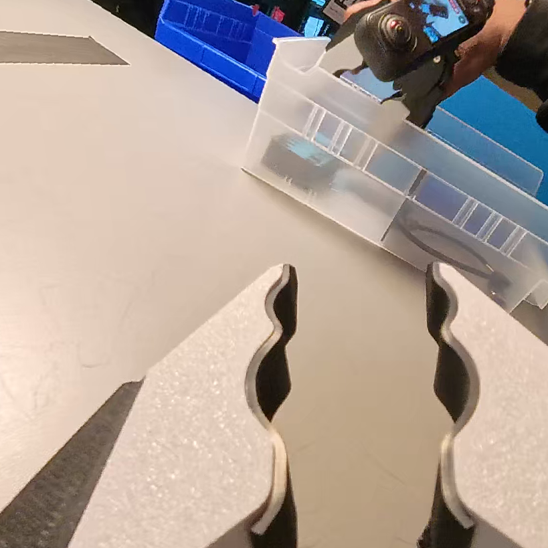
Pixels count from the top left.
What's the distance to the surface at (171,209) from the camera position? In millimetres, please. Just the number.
364

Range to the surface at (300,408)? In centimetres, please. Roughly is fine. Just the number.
25

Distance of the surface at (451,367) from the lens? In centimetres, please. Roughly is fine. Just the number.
10

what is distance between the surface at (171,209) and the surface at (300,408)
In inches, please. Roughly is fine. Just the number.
7

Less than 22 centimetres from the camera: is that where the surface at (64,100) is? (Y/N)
N

